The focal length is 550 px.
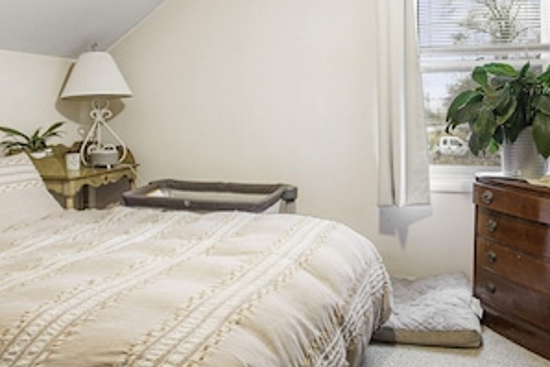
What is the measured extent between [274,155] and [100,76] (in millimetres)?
1262

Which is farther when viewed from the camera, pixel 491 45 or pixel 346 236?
pixel 491 45

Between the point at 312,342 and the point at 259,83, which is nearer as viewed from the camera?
the point at 312,342

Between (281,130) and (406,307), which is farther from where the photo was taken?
(281,130)

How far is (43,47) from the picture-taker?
3.52m

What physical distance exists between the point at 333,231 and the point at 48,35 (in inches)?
88.4

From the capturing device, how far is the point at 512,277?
279 cm

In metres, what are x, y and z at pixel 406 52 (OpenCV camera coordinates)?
(0.81, -0.81, 3.32)

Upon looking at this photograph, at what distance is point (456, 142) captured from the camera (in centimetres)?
355

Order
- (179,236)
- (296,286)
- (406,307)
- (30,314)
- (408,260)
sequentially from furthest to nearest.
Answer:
(408,260), (406,307), (179,236), (296,286), (30,314)

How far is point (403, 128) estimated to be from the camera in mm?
3341

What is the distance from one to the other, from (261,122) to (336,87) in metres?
0.58

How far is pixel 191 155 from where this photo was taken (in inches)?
156

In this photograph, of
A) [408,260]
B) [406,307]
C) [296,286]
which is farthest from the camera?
[408,260]

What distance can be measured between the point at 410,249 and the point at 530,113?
1.27 meters

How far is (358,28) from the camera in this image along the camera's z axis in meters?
3.49

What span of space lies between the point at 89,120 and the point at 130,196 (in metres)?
1.02

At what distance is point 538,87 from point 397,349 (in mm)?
1443

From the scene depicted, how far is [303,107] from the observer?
12.1 ft

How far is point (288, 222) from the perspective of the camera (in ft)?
8.64

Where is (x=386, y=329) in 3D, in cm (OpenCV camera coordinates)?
(56, 71, 287)

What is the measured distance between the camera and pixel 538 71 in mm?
3317

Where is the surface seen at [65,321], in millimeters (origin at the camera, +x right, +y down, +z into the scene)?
(-545, 352, 1498)
